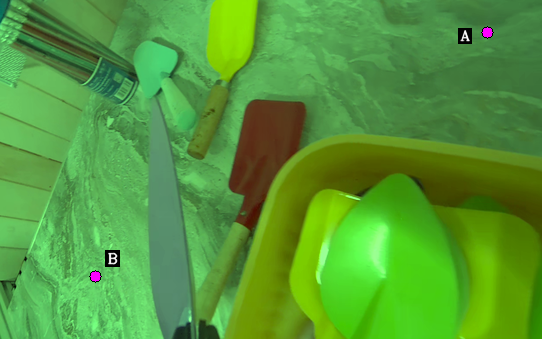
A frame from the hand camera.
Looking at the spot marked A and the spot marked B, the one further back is the spot marked B.
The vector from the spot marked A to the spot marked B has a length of 46.9 cm.
